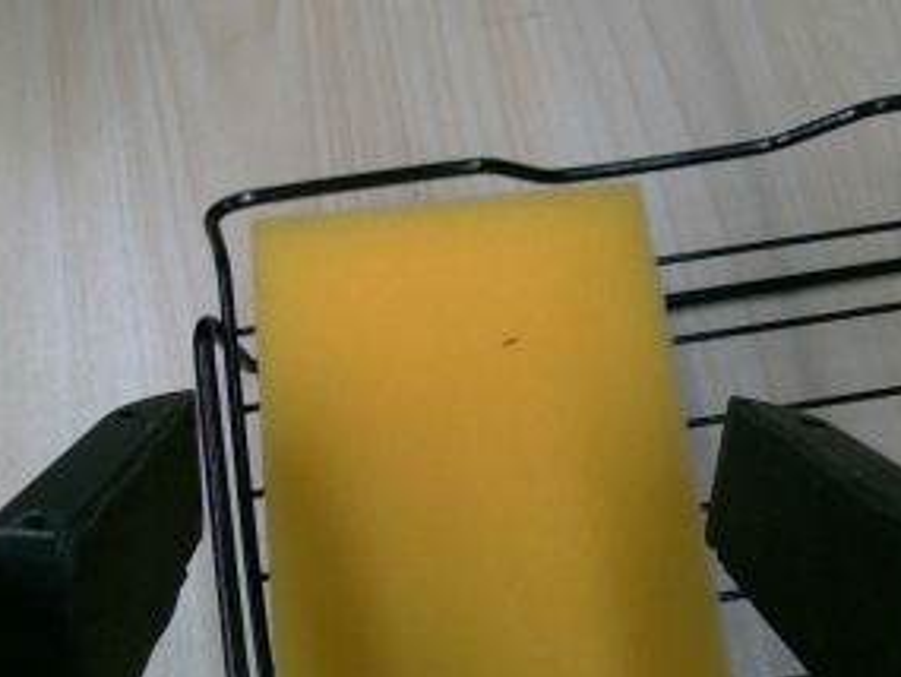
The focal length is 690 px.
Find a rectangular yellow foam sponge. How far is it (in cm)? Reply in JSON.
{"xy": [497, 618], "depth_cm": 10.8}
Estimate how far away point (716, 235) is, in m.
0.188
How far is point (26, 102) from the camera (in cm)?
20.6
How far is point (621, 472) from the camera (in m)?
0.112
